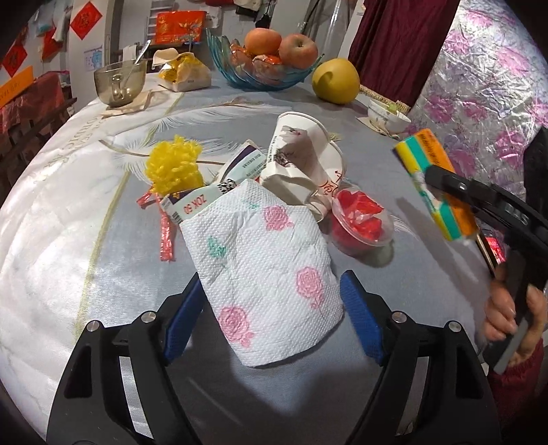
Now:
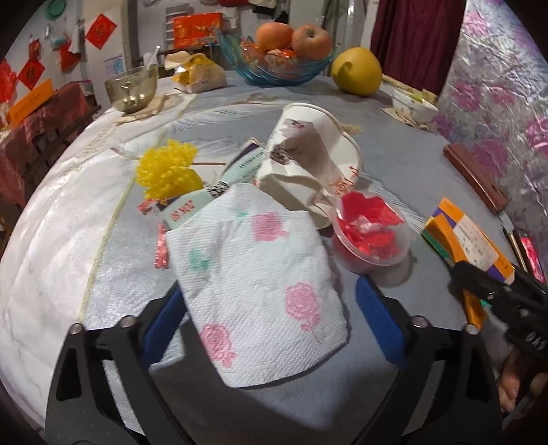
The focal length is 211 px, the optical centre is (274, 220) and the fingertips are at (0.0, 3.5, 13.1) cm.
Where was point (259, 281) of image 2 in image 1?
[272, 265]
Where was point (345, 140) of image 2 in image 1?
[332, 147]
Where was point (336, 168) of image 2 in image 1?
[323, 172]
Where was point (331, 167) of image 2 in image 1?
[320, 171]
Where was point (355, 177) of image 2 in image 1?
[339, 180]
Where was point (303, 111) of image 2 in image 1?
[298, 119]
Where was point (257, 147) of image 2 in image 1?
[254, 149]
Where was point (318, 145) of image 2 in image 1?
[310, 151]
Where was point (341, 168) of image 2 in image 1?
[328, 172]
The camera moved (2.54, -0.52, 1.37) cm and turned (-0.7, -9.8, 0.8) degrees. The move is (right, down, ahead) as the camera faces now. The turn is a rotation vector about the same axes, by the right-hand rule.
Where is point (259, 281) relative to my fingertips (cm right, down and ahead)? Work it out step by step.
Same point in image 1: (272, 265)
Lens distortion: small
Corrected for the turn = (272, 265) rotated by (0.7, 9.8, -0.8) degrees = (309, 263)
Shift in x = 309 - 259 = 50 px
Pixels from centre = 309 - 274 = 35 px
Depth = (focal length × move right - pixels from centre × move ahead) / shift = (211 × 2.54 - 35 × 1.37) / 50 = (535.94 - 47.95) / 50 = 487.99 / 50 = 9.8 cm
Right of the camera = (x - centre x) × depth / focal length = (259 - 274) × 9.8 / 211 = -0.7 cm
Down from the camera = (y - centre y) × depth / focal length = (281 - 220) × 9.8 / 211 = 2.8 cm
From the fingertips = (right, down, depth) - fingertips = (-0.7, 2.8, 9.8) - (0.0, 3.5, 13.1) = (-0.7, -0.7, -3.3) cm
Between the fingers? maybe
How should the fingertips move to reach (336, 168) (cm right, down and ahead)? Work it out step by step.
Same point in image 1: (323, 172)
Lens distortion: small
Corrected for the turn = (323, 172) rotated by (0.7, 9.8, -0.8) degrees = (362, 165)
Shift in x = 362 - 336 = 26 px
Pixels from centre = 362 - 274 = 88 px
Depth = (focal length × move right - pixels from centre × move ahead) / shift = (211 × 2.54 - 88 × 1.37) / 26 = (535.94 - 120.56) / 26 = 415.38 / 26 = 16.0 cm
Right of the camera ≈ 4.9 cm
Down from the camera ≈ -4.1 cm
From the fingertips = (right, down, depth) - fingertips = (4.9, -4.1, 16.0) - (0.0, 3.5, 13.1) = (4.9, -7.6, 2.9) cm
Between the fingers? no
